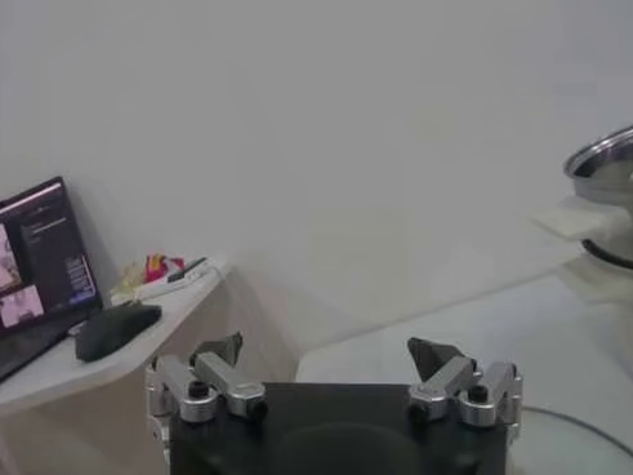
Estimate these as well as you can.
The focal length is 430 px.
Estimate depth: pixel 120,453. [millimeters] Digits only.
863
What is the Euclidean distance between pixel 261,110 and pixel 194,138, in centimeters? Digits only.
12
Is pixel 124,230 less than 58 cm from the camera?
Nope.
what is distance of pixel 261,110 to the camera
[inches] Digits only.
27
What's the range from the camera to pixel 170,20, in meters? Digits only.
0.67
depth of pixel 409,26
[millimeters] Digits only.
629
